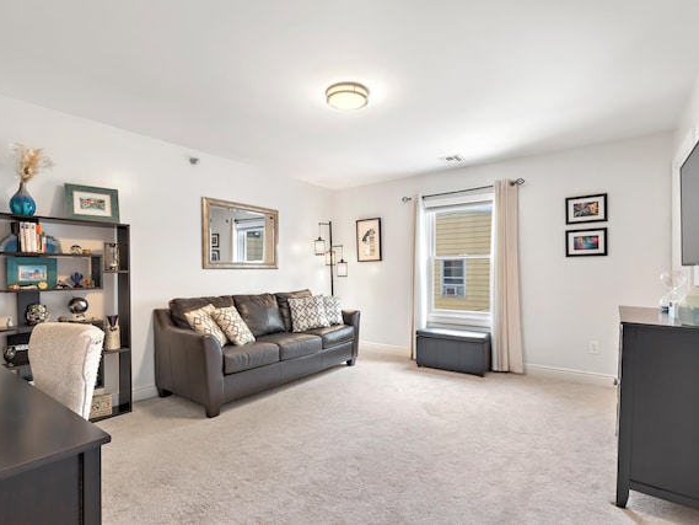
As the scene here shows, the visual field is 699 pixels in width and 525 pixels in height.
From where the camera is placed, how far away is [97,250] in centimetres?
332

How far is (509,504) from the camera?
1.97 meters

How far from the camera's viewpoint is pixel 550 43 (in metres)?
2.20

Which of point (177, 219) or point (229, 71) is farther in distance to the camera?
point (177, 219)

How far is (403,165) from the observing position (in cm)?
473

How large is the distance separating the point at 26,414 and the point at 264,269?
12.4ft

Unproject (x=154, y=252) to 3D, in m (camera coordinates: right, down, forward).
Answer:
(-1.92, -0.10, 3.72)

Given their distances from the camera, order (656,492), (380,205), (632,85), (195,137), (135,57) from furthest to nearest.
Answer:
(380,205) > (195,137) > (632,85) > (135,57) > (656,492)

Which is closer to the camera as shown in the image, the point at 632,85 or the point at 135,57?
the point at 135,57

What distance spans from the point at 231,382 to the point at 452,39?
9.90 feet

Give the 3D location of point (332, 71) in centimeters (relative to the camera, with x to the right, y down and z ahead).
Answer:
(-11, -124, 247)

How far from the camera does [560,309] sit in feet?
13.7

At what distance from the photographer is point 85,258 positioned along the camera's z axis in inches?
128

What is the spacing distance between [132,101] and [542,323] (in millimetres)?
4520

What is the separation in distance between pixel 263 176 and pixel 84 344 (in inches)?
144

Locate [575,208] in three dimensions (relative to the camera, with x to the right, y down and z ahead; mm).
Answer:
(2422, -581, 4075)

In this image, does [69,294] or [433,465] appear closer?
[433,465]

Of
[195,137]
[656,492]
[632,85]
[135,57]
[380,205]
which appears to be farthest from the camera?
[380,205]

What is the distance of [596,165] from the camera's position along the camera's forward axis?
3966 mm

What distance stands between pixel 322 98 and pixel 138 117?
162 cm

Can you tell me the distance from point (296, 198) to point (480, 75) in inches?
132

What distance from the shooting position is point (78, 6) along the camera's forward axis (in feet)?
6.09

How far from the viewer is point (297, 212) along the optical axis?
5449mm
